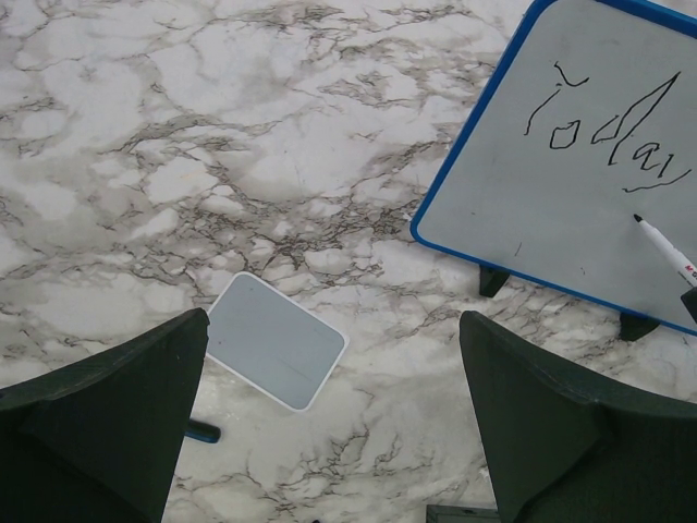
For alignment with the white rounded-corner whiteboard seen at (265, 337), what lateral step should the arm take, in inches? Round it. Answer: left 2
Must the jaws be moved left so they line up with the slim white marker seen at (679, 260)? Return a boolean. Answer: False
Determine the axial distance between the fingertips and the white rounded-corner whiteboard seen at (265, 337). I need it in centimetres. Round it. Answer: 8
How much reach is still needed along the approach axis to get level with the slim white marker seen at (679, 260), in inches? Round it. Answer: 3
